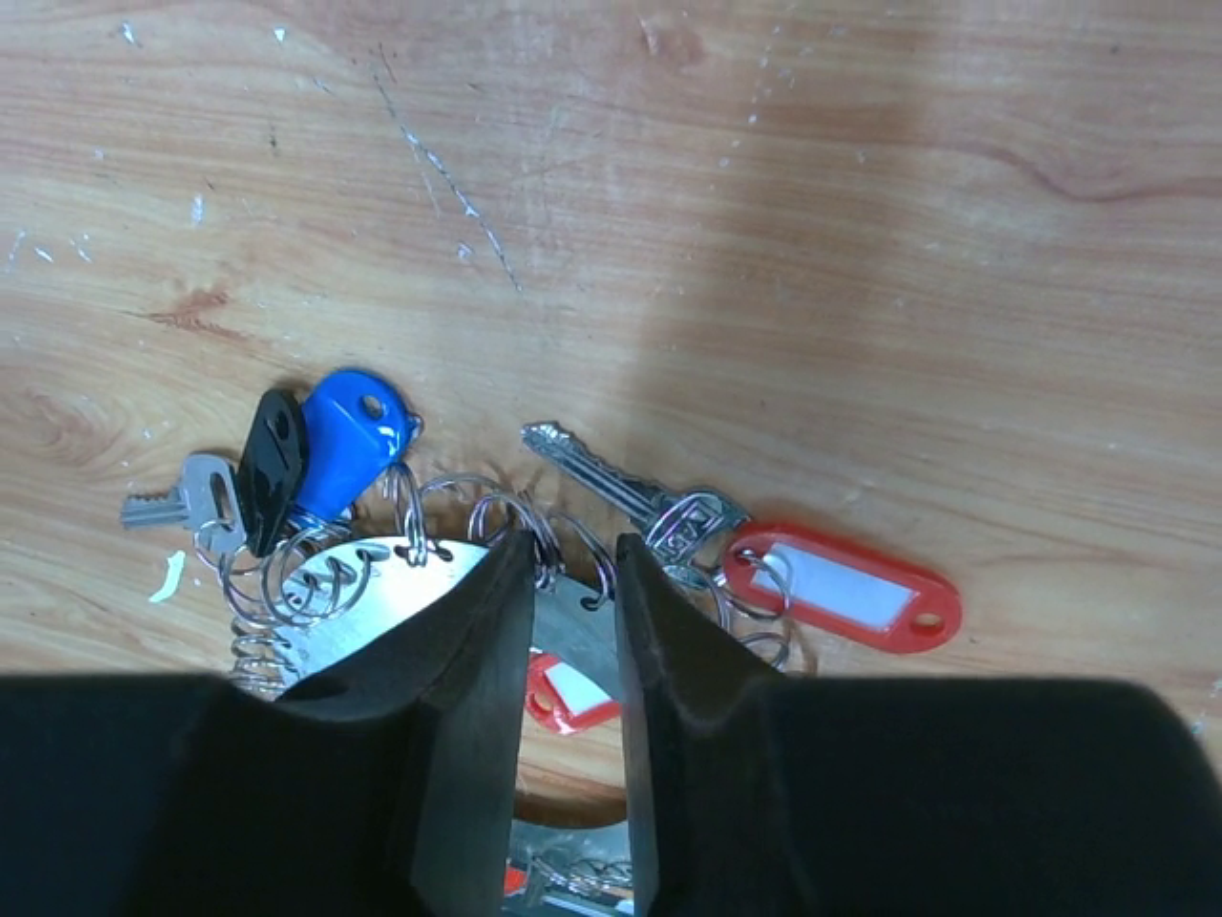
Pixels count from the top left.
Would you need to add to the red key tag at (850, 591)'s x-coordinate to reach the centre's x?
Options: no | yes
no
If y grows downward from the top of the photo, does the blue tag at (358, 421) have a bigger y than the red key tag at (850, 591)?
Options: yes | no
no
If you stuck a marker halfway between the red key tag at (850, 591) and the blue tag at (358, 421), which side of the marker would the blue tag at (358, 421) be on, right or left?
Options: right | left
left
If the photo is revealed on screen with an upward wipe, which of the red key tag at (850, 591) or the blue tag at (358, 421) shows up first?
Options: the red key tag | the blue tag
the red key tag
